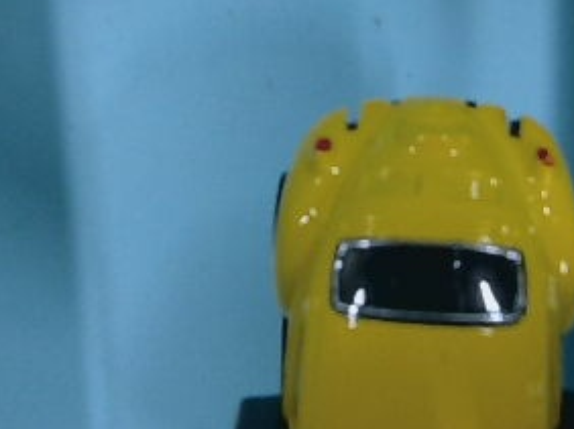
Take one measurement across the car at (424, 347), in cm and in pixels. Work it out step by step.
True span ≈ 4.1 cm
Endpoints: (283, 347), (560, 347)
Apparent span = 560 - 283 = 277 px
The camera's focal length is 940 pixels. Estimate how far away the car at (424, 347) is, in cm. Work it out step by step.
Depth = focal length × true span / apparent span = 940 × 4.1 / 277 = 13.9 cm
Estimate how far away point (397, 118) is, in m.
0.15
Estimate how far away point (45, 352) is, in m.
0.20
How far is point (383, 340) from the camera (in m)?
0.13
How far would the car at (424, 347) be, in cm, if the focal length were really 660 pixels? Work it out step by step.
Depth = focal length × true span / apparent span = 660 × 4.1 / 277 = 9.8 cm
